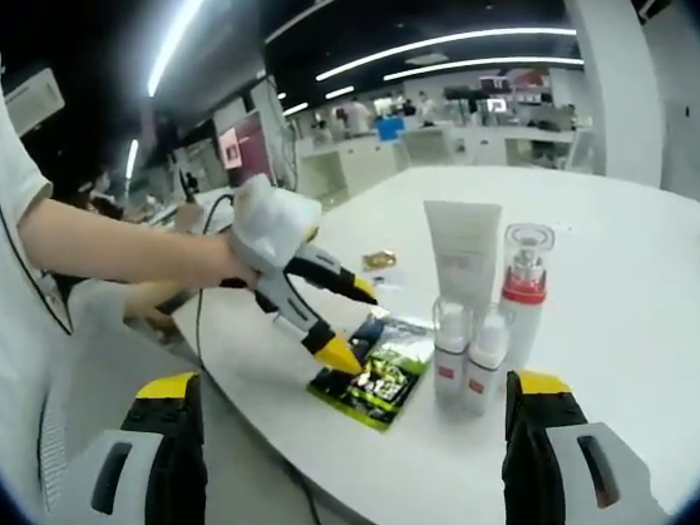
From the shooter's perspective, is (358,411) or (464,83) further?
(464,83)

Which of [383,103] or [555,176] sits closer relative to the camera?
[555,176]

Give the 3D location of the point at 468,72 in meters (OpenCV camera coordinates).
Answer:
(2.221, -3.582, 3.678)

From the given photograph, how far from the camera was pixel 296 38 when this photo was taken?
2957mm

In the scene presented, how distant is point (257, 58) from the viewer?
0.43 m

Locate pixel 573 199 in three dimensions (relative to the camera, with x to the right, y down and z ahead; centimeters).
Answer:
(62.7, -17.5, 53.3)

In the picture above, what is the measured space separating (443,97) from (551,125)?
2.87m

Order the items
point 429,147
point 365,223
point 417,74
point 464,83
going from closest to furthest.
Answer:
point 365,223 < point 429,147 < point 464,83 < point 417,74

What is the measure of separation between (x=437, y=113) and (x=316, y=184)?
118.51 inches

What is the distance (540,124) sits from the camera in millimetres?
2137

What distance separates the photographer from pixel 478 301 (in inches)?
7.75

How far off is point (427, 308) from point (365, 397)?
160mm

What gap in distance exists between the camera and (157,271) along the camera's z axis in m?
0.23

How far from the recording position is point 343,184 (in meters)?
3.58

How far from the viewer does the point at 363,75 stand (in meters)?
4.35

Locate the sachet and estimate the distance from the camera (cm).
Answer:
(381, 379), 27.9 cm

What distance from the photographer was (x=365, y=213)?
2.516ft

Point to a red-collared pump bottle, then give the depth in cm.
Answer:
(523, 292), 16.3 cm

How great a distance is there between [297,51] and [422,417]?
4997 millimetres
